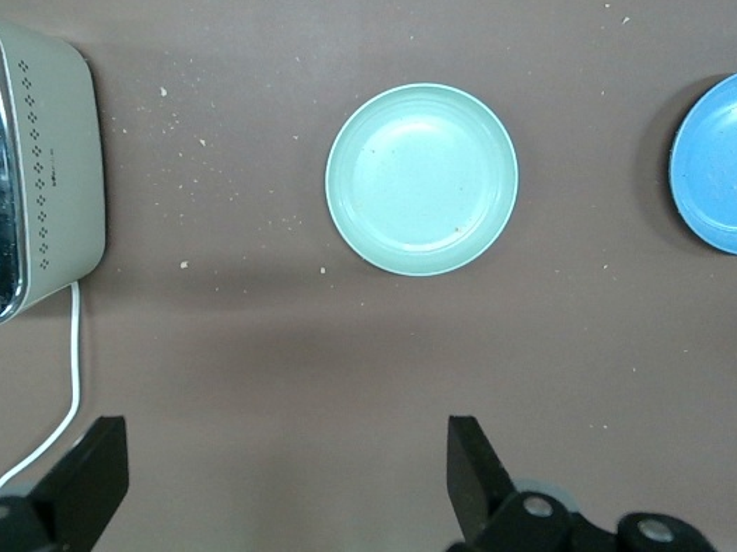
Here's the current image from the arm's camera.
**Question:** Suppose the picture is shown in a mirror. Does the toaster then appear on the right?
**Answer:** yes

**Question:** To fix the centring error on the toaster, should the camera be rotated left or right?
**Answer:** left

